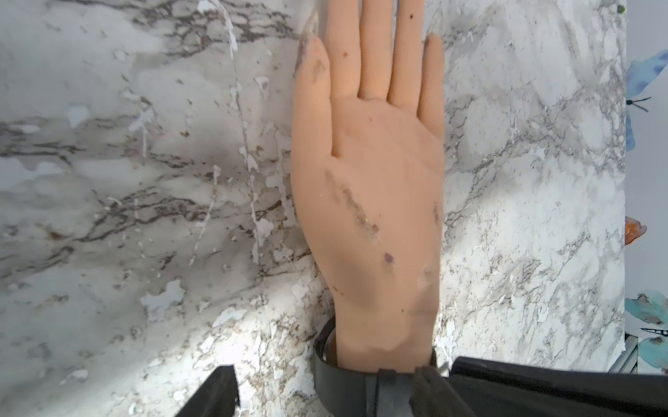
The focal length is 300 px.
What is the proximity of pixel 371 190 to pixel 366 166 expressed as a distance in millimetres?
11

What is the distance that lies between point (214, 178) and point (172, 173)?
0.016 meters

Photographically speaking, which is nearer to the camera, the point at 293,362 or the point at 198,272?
the point at 198,272

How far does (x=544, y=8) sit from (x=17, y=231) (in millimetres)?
422

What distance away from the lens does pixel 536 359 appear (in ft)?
1.052

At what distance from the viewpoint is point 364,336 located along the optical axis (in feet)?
0.441

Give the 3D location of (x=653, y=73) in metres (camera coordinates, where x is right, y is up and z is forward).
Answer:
(0.509, 0.202, 0.499)

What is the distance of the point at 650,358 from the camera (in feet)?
1.809

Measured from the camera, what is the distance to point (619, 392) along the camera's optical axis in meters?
0.082

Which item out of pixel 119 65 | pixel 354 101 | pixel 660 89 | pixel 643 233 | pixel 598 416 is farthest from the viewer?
pixel 643 233

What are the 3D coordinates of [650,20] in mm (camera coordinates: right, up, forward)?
(497, 277, 491)

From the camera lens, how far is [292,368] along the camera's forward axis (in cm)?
15.0

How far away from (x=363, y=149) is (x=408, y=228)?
0.128 ft

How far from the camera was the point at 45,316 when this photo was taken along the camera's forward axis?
0.310ft

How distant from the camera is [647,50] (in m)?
0.499

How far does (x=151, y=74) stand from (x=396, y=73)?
0.111 metres

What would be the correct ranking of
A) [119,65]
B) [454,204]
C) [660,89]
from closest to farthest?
[119,65] → [454,204] → [660,89]

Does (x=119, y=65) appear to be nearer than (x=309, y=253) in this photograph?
Yes

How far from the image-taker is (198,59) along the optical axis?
4.72 inches

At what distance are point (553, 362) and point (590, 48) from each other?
0.357 m

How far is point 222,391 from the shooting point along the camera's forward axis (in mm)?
80

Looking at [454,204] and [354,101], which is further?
[454,204]

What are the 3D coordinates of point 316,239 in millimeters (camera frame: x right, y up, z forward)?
(-8, -13, 128)
